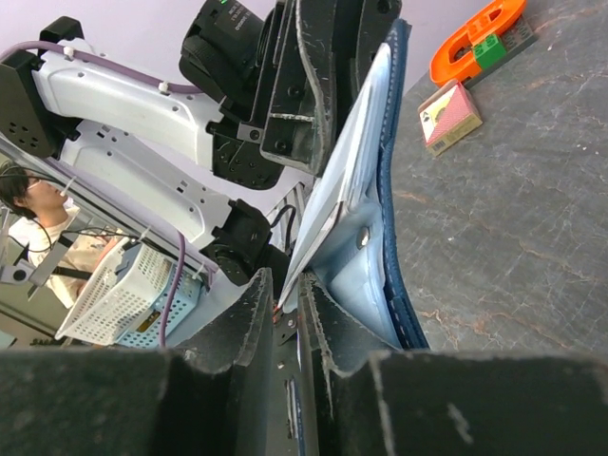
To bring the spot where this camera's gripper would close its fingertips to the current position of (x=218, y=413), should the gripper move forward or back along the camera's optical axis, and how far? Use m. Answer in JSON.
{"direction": "back", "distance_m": 0.098}

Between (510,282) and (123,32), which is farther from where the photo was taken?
(123,32)

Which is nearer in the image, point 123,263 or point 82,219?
point 82,219

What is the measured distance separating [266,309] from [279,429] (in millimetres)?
366

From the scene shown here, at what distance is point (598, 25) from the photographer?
0.42 m

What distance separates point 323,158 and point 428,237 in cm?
29.3

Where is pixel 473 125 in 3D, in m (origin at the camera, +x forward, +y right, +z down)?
(0.482, 0.196, -0.119)

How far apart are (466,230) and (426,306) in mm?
84

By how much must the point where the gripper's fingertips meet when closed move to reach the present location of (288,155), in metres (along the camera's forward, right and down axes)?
(0.080, -0.002, -0.058)

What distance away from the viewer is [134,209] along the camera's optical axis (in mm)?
837

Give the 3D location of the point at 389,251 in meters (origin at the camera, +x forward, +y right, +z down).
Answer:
(0.126, 0.026, 0.007)

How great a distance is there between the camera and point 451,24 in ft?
2.38

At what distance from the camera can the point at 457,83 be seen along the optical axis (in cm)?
53.7

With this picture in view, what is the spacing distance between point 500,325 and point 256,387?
27.3 cm

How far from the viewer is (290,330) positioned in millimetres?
513

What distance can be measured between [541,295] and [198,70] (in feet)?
0.99

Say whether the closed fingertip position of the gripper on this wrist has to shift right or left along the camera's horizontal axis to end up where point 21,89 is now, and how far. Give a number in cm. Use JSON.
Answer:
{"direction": "left", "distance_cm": 25.6}

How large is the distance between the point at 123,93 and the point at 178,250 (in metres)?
0.56

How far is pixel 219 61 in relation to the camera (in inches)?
11.64

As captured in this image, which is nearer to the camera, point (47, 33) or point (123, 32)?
point (47, 33)

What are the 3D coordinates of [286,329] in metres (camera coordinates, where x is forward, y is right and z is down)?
(0.522, -0.023, 0.129)

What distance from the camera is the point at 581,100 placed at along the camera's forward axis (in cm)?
38.2

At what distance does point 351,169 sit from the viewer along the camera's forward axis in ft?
0.42

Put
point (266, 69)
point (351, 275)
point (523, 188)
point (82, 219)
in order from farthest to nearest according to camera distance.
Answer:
point (82, 219)
point (523, 188)
point (266, 69)
point (351, 275)

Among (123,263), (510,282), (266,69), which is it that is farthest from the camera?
(123,263)

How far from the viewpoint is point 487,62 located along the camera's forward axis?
1.719ft

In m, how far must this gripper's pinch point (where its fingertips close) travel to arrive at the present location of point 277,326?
0.41
